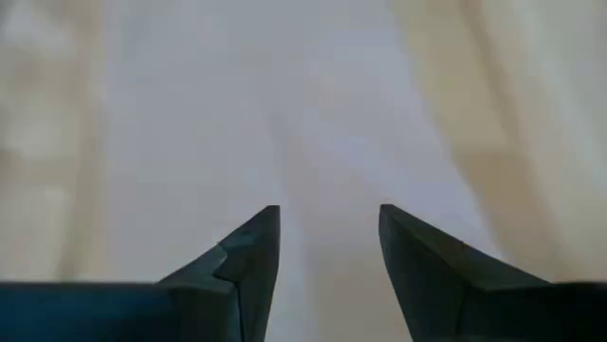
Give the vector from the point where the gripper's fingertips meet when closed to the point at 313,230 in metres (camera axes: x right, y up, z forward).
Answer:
(-0.004, -0.018, 0.085)

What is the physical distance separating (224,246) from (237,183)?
0.448 ft

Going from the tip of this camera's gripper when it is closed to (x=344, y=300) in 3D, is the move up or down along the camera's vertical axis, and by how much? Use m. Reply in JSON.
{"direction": "down", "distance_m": 0.057}

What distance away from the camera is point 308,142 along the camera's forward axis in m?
0.214

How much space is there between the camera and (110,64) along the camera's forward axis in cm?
24.1

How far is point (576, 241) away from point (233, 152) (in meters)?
0.223

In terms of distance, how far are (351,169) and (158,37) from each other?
0.189m

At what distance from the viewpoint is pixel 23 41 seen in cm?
25.2

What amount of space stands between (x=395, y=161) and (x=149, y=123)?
0.177 m

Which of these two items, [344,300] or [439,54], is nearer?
[344,300]

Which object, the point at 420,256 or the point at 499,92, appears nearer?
the point at 420,256

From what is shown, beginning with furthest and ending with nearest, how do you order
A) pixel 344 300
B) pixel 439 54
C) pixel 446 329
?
pixel 439 54 > pixel 344 300 > pixel 446 329

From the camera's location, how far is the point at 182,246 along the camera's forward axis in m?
0.194

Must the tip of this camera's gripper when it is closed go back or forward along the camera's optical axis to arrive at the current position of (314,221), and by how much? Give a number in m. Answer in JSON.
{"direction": "forward", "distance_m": 0.087}

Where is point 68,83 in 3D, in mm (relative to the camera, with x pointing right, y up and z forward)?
(-182, 69, 237)

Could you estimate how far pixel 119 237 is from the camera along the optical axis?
19.7 cm

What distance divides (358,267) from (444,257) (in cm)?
12.4

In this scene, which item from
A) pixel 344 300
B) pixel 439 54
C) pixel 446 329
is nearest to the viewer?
pixel 446 329

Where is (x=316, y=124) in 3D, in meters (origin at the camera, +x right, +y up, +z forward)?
(0.009, 0.033, 0.217)

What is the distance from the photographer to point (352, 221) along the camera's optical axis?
0.195m

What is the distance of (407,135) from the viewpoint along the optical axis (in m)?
0.212

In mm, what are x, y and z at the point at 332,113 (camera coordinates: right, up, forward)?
(21, 41, 220)

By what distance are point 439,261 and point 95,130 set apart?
24.3 centimetres

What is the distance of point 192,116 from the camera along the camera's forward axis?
0.733ft

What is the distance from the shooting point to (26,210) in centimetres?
20.5

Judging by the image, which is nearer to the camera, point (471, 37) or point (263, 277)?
point (263, 277)

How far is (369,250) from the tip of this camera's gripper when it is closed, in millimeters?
90
